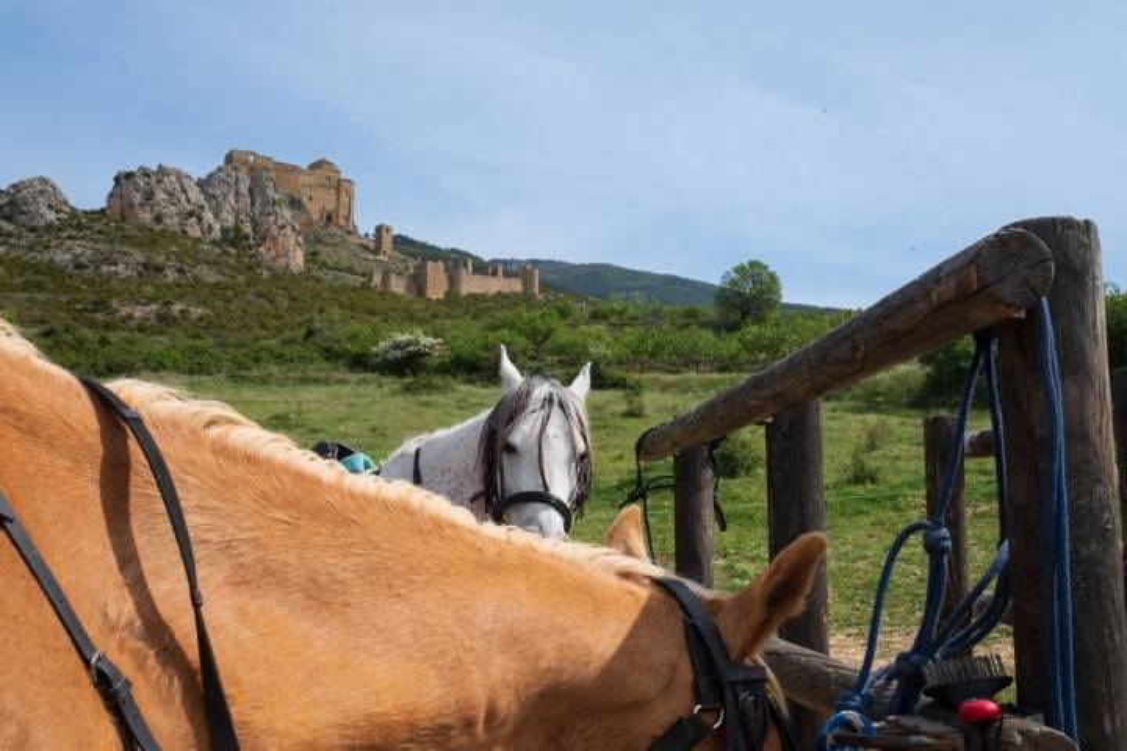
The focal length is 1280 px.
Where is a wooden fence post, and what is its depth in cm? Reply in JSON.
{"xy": [1080, 481], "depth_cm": 201.8}
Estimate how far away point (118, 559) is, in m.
1.827
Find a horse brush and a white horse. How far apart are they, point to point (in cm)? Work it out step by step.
Horse brush: at (964, 678), depth ≈ 212.1 cm
White horse: at (511, 454), depth ≈ 415.5 cm
Offset across the image ≈ 86.9 cm
Depth offset = 415.5 - 212.1 = 203.4 cm
Straight-line distance = √(offset across the image² + depth offset²) = √(86.9² + 203.4²) = 221.2 cm
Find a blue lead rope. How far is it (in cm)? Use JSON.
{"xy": [996, 574], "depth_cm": 224.8}
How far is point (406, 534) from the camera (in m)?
2.010
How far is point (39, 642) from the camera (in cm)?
174.5
